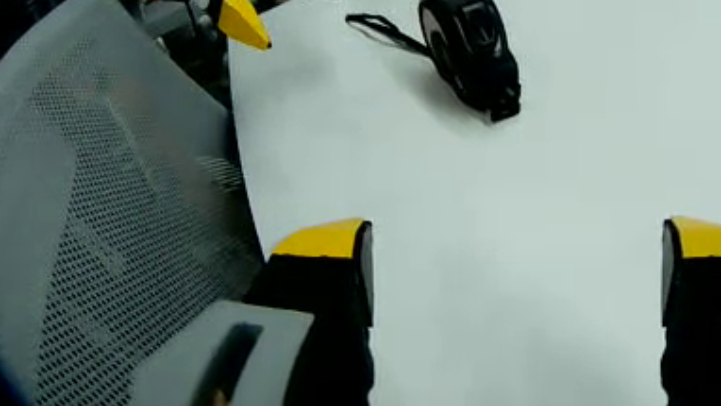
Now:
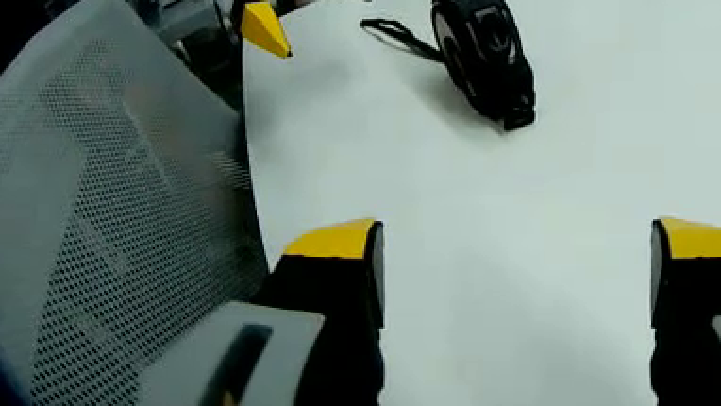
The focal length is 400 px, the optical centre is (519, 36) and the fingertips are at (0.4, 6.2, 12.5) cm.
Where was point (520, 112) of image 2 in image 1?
[506, 104]
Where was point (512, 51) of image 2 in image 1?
[498, 45]
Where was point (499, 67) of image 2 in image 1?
[485, 60]
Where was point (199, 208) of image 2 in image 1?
[189, 206]
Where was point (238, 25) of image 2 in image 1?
[216, 21]
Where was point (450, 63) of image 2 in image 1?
[436, 57]
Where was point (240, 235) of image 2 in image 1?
[230, 232]
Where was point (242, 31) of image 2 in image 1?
[221, 26]
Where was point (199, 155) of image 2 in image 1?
[187, 154]
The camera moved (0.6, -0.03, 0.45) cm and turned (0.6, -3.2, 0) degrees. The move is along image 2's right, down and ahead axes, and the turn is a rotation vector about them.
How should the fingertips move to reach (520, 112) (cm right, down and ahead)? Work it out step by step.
Same point in image 1: (506, 104)
Lens distortion: small
Corrected for the turn = (506, 104) rotated by (-0.6, 3.2, 0) degrees = (528, 108)
Parallax in x = 528 − 520 = 8 px, too small to triangulate
Estimated depth ≈ 26.7 cm
Right of the camera = (x − centre x) × depth / focal length = (520 − 519) × 26.7 / 400 = 0.1 cm
Down from the camera = (y − centre y) × depth / focal length = (112 − 36) × 26.7 / 400 = 5.1 cm
Offset = (right, down, depth) − fingertips = (0.1, 5.1, 26.7) − (0.4, 6.2, 12.5) = (-0.3, -1.1, 14.2) cm
Is that point where the fingertips would close? no
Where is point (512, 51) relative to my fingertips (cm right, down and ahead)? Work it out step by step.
Same point in image 1: (498, 45)
Lens distortion: small
Corrected for the turn = (498, 45) rotated by (-0.6, 3.2, 0) degrees = (520, 49)
Parallax in x = 520 − 512 = 8 px, too small to triangulate
Estimated depth ≈ 26.6 cm
Right of the camera = (x − centre x) × depth / focal length = (512 − 519) × 26.6 / 400 = -0.5 cm
Down from the camera = (y − centre y) × depth / focal length = (51 − 36) × 26.6 / 400 = 1.0 cm
Offset = (right, down, depth) − fingertips = (-0.5, 1.0, 26.6) − (0.4, 6.2, 12.5) = (-0.9, -5.2, 14.1) cm
Is that point where the fingertips would close? no
